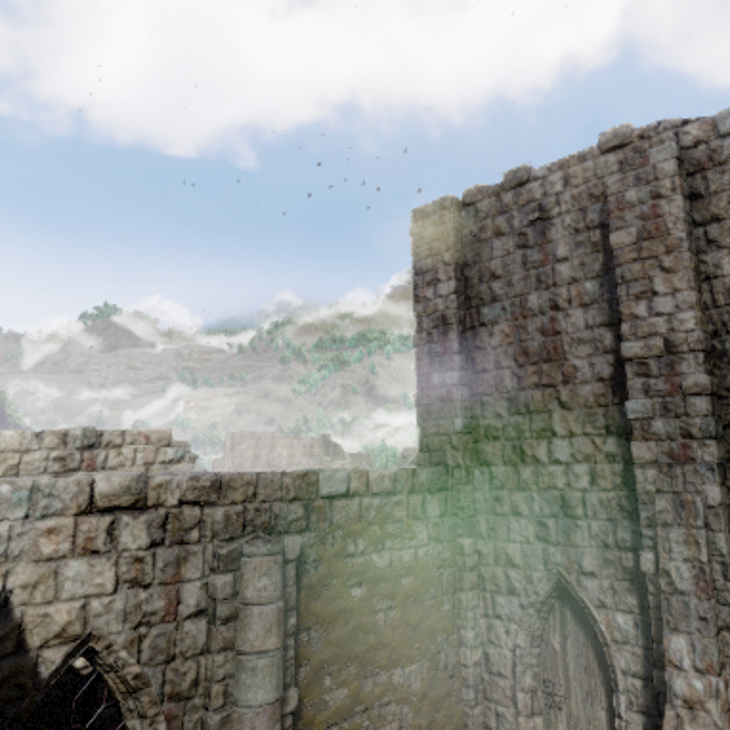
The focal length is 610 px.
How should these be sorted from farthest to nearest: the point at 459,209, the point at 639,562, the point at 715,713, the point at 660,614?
the point at 459,209 > the point at 639,562 > the point at 660,614 > the point at 715,713

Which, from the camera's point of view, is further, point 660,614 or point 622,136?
point 622,136

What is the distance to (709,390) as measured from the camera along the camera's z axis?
8881 millimetres

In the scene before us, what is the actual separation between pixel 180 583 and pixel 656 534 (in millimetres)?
7010

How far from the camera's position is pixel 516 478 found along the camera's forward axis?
12.0 meters

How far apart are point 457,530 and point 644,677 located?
4.09 meters

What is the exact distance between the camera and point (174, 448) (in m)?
13.1

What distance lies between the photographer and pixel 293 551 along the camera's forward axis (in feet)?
32.0

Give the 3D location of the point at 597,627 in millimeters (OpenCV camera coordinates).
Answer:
(3994, 4391, 10537)

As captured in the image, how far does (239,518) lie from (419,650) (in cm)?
450

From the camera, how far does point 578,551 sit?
10.9m

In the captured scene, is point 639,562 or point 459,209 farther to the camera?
point 459,209

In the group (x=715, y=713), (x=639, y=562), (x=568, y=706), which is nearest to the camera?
(x=715, y=713)

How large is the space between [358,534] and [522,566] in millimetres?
3323

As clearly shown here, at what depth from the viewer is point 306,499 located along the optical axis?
10330mm

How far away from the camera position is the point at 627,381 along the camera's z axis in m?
9.90

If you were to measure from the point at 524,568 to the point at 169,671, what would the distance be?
628 centimetres

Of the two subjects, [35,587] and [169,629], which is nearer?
[35,587]

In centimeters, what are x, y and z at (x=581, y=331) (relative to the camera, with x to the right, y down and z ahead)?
(409, -65, 1103)

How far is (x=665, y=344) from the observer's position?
9441mm

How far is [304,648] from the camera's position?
10006mm

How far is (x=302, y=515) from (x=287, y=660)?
199 cm

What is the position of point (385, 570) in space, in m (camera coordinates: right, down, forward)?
(0.44, 3.53, 11.23)
